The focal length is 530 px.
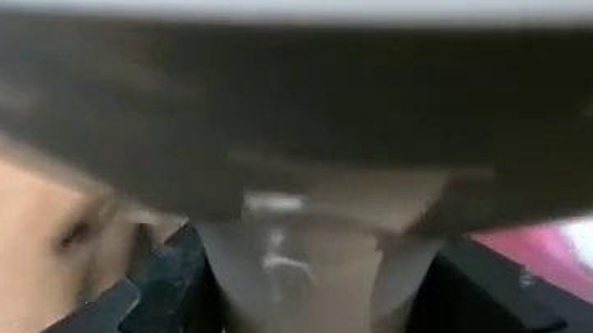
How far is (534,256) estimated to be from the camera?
27.9cm

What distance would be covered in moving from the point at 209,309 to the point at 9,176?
26.8 cm

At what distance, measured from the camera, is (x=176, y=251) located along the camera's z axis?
8.7 cm

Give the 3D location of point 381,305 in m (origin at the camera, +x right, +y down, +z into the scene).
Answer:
(0.012, 0.021, 0.081)

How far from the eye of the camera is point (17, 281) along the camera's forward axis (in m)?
0.249

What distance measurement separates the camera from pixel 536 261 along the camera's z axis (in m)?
0.278

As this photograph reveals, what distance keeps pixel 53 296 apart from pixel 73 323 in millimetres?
204

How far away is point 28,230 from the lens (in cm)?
27.7

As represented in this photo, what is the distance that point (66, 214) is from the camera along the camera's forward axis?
0.290 metres

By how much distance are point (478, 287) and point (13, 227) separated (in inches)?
10.57

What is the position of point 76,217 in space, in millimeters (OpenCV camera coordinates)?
(-122, 28, 290)

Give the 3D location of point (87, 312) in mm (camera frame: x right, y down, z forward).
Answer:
(-27, 19, 67)

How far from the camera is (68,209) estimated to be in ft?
0.962

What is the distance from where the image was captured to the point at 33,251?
0.265 m

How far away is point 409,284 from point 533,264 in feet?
0.742

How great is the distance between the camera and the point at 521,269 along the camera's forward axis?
78 millimetres
